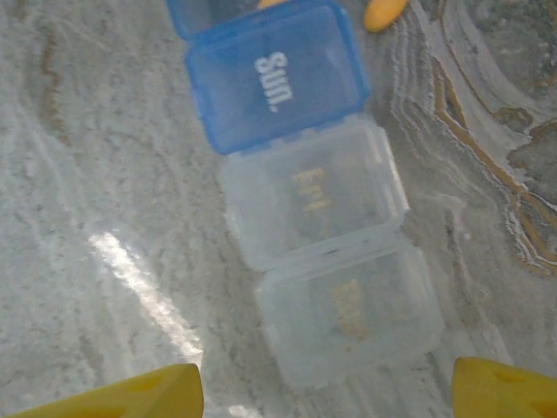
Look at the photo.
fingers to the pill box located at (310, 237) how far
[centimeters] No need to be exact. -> About 3 centimeters
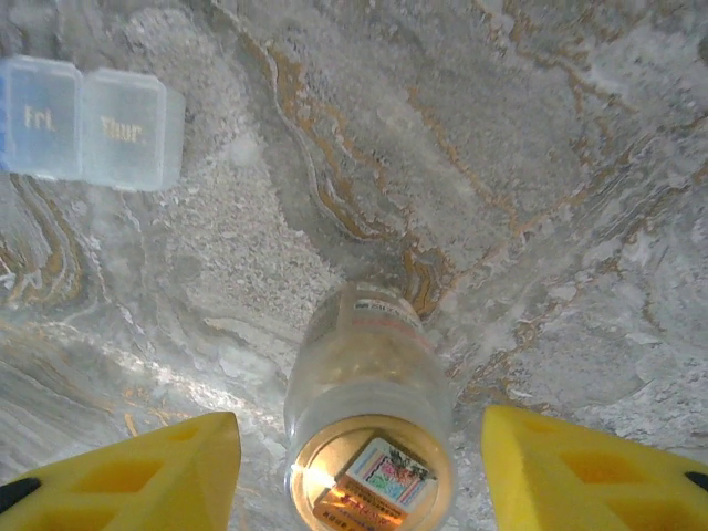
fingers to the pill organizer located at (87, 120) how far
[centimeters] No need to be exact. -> About 14 centimeters
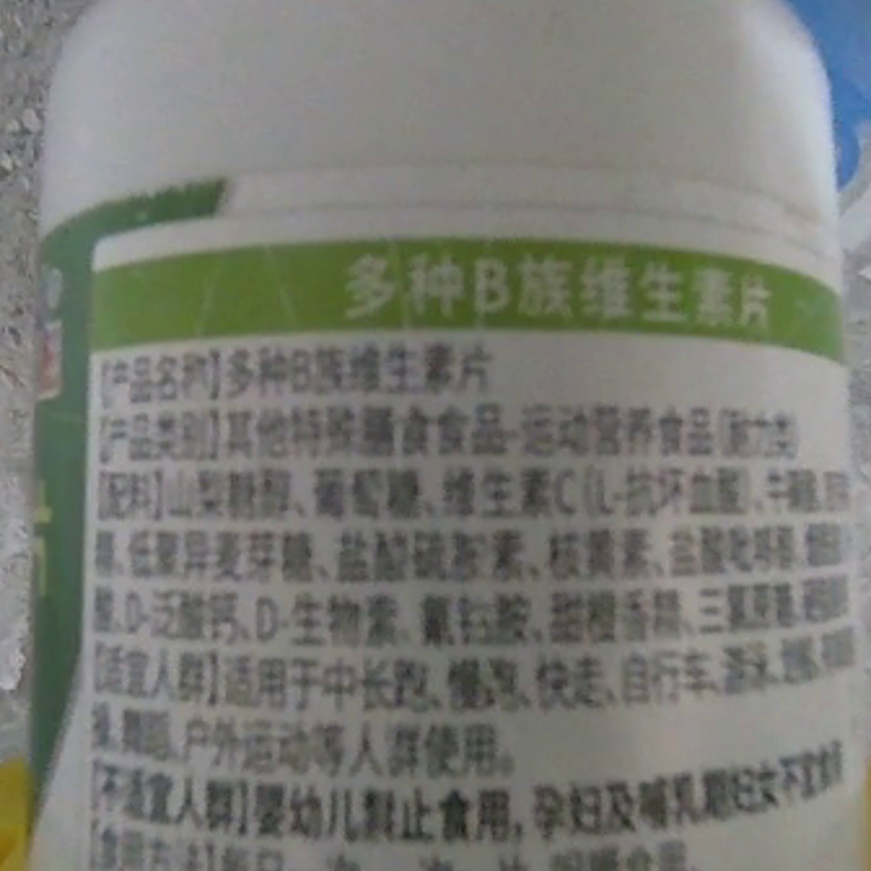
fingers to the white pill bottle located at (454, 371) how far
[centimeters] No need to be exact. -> About 6 centimeters
